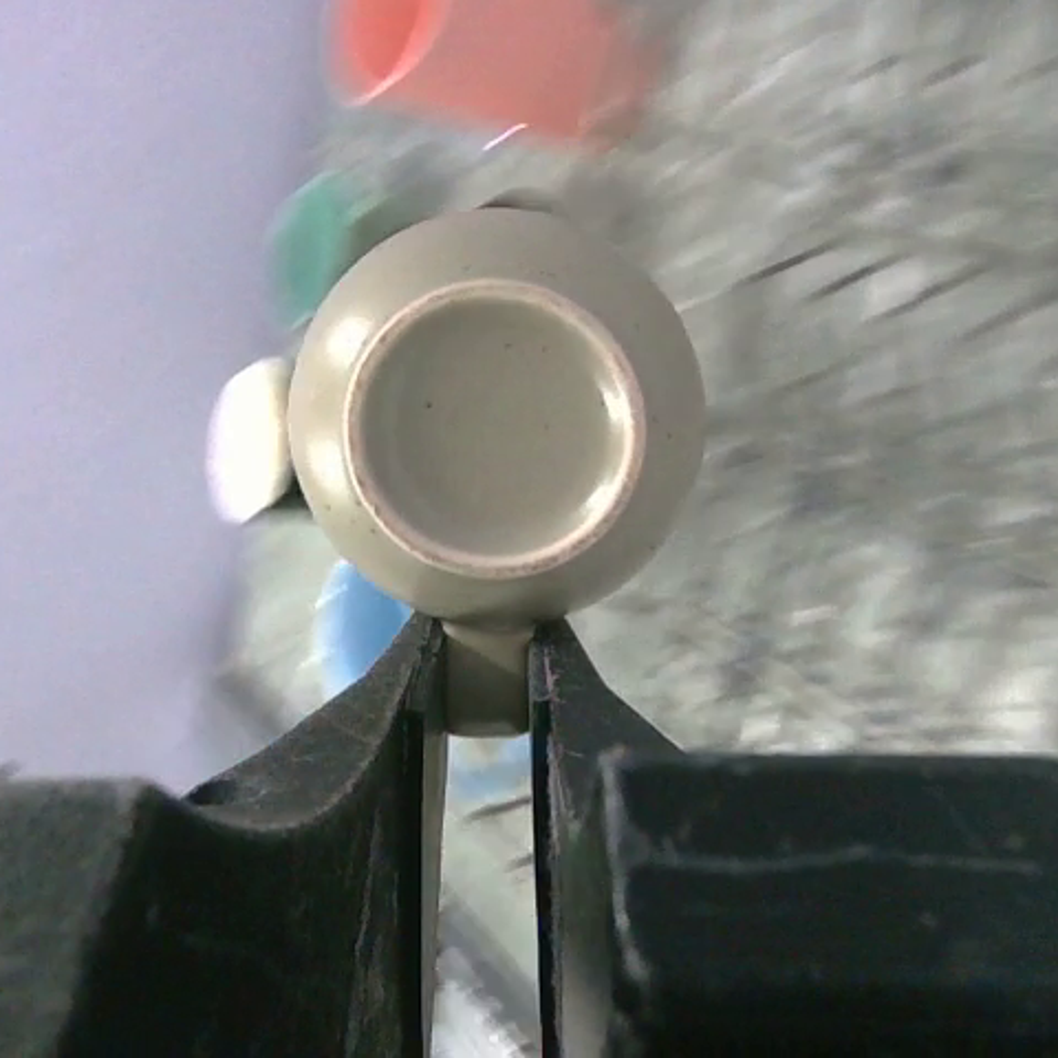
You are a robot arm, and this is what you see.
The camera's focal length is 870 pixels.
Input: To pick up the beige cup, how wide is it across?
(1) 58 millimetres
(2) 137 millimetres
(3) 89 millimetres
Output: (1)
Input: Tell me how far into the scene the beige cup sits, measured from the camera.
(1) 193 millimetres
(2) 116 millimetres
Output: (2)
